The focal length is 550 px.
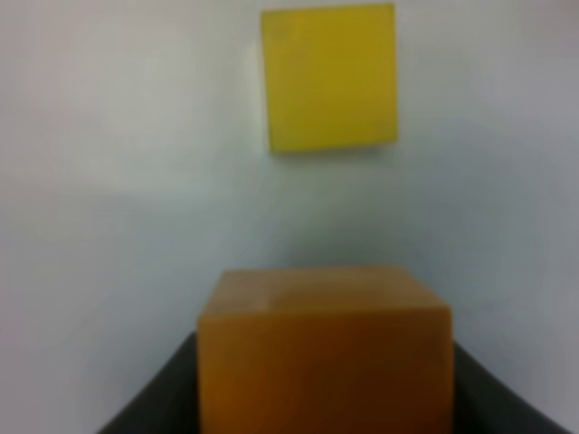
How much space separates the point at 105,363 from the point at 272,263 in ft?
0.357

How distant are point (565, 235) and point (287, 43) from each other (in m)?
0.138

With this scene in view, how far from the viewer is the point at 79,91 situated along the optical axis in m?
0.191

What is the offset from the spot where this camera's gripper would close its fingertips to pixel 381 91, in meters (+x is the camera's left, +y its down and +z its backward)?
(-0.024, -0.067, -0.042)

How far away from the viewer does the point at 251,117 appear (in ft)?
0.653

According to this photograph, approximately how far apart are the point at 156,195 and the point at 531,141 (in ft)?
0.469

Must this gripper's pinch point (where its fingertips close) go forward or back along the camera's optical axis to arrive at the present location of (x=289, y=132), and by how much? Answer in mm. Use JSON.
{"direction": "forward", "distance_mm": 42}

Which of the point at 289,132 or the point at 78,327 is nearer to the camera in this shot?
the point at 289,132

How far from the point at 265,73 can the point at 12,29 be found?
9.3 cm

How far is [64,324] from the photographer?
19.9 cm

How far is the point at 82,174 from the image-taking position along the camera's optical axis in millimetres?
194

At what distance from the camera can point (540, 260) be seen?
219 millimetres

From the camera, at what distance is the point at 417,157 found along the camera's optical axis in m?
0.209

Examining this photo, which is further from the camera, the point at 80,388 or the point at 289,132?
the point at 289,132

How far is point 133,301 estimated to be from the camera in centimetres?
20.1

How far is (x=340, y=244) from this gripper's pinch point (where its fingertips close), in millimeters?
92

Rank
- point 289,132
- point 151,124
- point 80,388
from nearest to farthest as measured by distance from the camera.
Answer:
point 80,388 < point 289,132 < point 151,124

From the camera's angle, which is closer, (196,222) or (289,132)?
(289,132)

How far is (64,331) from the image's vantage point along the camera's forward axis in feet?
0.653

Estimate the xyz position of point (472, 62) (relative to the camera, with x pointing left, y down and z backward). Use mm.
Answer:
(-67, -58, -207)

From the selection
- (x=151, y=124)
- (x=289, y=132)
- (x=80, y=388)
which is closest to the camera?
(x=80, y=388)

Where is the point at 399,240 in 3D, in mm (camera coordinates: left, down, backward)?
(-41, 9, -211)

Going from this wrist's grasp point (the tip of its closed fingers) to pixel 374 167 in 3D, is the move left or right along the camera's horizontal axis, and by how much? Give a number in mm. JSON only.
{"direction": "right", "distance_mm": 29}

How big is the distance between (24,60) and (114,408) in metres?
0.136

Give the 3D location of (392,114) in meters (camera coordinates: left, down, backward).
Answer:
(-0.030, -0.031, -0.164)

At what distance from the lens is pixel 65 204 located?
0.639 feet

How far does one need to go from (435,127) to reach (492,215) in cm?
4.1
